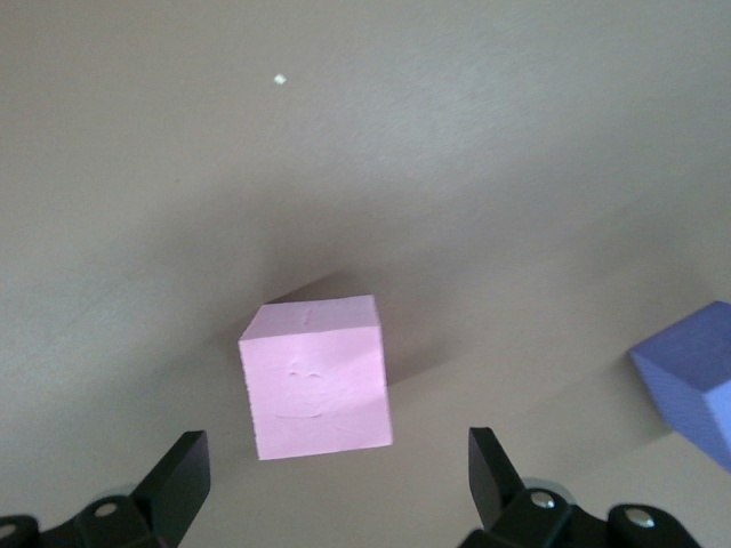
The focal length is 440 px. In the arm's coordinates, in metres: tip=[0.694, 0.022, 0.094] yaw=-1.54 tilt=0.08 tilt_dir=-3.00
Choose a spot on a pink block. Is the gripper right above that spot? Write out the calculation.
Pink block: at (311, 354)
Where the gripper would land: (343, 389)
Offset right in the image: about -0.013 m
Offset up in the image: about 0.017 m
Image right, in the arm's axes = (cos(yaw), sin(yaw)) = (cos(-1.54), sin(-1.54)) = (0.031, -1.000)
Image up, in the arm's axes = (-sin(yaw), cos(yaw)) = (1.000, 0.031)
Move = offset right * image right + offset up * image up = -0.013 * (0.031, -1.000) + 0.017 * (1.000, 0.031) = (0.017, 0.014) m
New position = tip + move = (0.694, 0.022) + (0.017, 0.014) = (0.711, 0.036) m
Length of the move = sqrt(0.017^2 + 0.014^2) = 0.022 m
Lined up (within 0.02 m)? 0.022 >= 0.02, so no
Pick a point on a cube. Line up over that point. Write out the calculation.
Cube: at (683, 362)
Where the gripper would land: (343, 389)
Offset right in the image: about 0.180 m
Offset up in the image: about -0.003 m
Image right, in the arm's axes = (cos(yaw), sin(yaw)) = (cos(-1.54), sin(-1.54)) = (0.031, -1.000)
Image up, in the arm's axes = (-sin(yaw), cos(yaw)) = (1.000, 0.031)
Move = offset right * image right + offset up * image up = 0.180 * (0.031, -1.000) + (-0.003) * (1.000, 0.031) = (0.003, -0.180) m
New position = tip + move = (0.694, 0.022) + (0.003, -0.180) = (0.697, -0.158) m
Length of the move = sqrt(0.003^2 + (-0.180)^2) = 0.180 m
Lined up already (within 0.02 m)? 0.180 >= 0.02, so no
